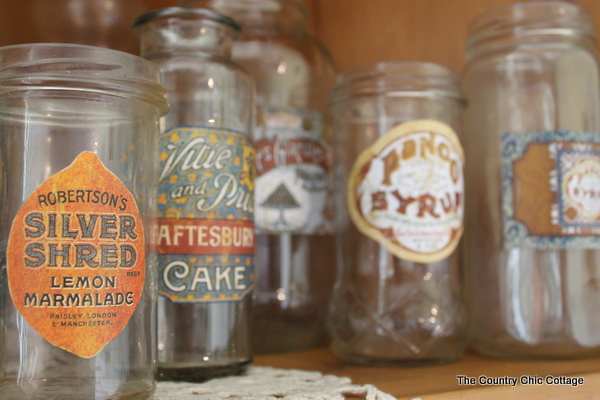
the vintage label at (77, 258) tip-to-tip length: 3 in
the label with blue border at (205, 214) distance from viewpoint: 16 in
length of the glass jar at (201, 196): 6 in
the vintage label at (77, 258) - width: 2 in
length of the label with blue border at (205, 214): 3 in
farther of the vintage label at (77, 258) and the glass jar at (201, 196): The glass jar
